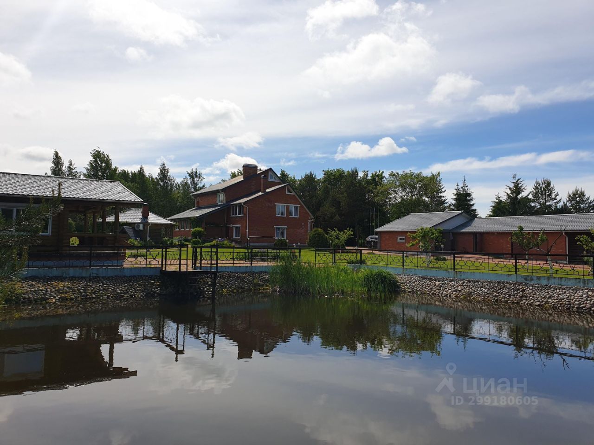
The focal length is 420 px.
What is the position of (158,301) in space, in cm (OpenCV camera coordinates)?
(-650, 369, 1955)

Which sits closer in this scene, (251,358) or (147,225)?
(251,358)

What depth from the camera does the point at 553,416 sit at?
739 centimetres

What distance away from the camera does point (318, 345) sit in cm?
1216

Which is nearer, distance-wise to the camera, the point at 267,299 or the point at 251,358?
the point at 251,358

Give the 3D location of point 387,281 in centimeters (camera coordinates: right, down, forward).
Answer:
(493, 323, 2275)

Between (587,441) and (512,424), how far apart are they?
1050mm

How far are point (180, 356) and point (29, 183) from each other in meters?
15.1

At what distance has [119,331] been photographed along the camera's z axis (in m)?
13.4

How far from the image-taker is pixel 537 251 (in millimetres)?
30391

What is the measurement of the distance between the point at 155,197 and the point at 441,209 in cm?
4765

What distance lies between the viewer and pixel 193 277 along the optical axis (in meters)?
21.3

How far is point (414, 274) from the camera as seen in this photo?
23312mm

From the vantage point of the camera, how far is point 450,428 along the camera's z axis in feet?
22.8

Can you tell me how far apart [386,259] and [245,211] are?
18.6 meters

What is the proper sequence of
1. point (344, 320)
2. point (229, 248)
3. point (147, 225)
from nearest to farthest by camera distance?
point (344, 320) → point (229, 248) → point (147, 225)

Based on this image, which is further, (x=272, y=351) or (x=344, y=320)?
(x=344, y=320)

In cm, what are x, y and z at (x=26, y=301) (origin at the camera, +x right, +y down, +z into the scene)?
(-1094, 318, 1688)

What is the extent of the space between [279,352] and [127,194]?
1465 centimetres

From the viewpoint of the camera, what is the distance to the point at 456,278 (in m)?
21.6

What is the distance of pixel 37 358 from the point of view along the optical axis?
404 inches

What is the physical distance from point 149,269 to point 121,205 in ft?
11.8

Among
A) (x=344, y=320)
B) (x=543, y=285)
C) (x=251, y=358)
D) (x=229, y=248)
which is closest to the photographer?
(x=251, y=358)
